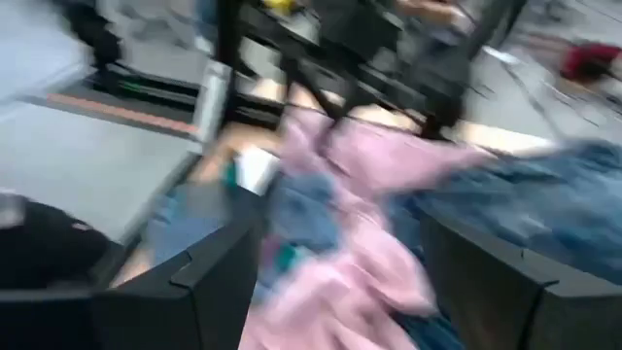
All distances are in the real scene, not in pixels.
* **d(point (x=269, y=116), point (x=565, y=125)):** 2980 millimeters
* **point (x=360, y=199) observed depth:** 391 millimeters
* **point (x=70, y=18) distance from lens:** 514 millimeters
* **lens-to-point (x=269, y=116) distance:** 580 millimeters
